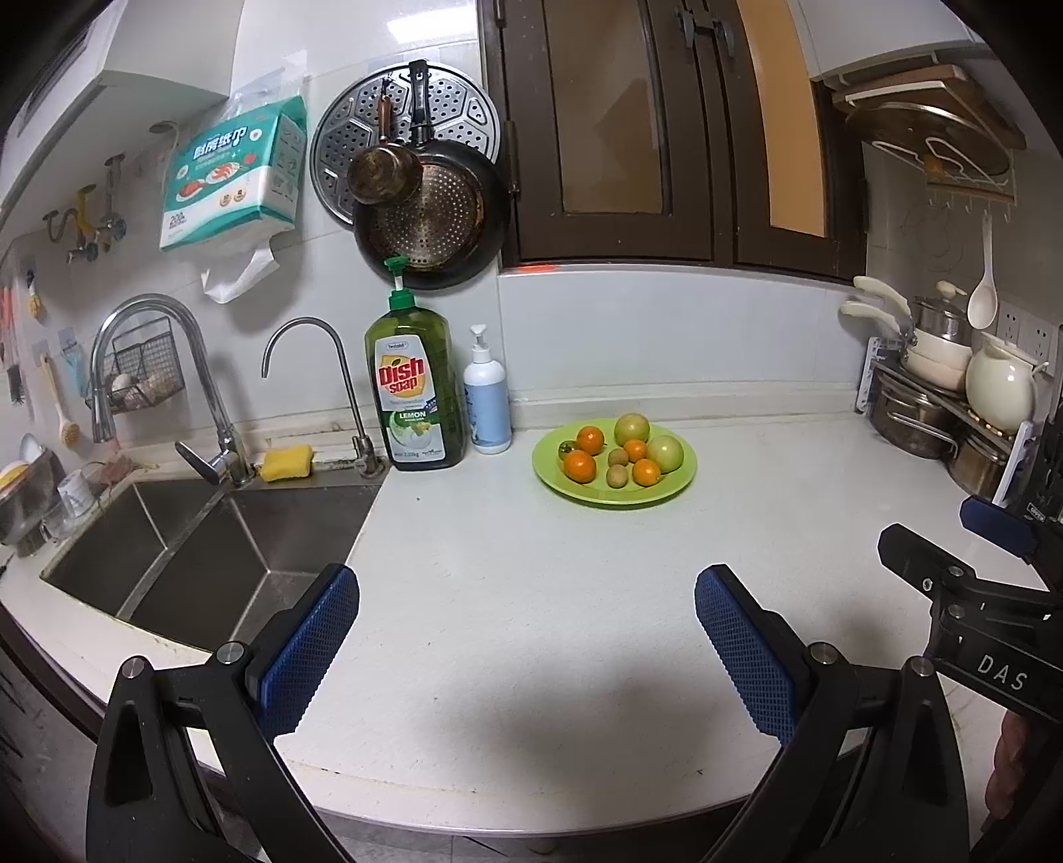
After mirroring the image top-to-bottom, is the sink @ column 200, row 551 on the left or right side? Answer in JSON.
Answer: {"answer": "left"}
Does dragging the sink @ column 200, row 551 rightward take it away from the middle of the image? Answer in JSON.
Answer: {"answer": "no"}
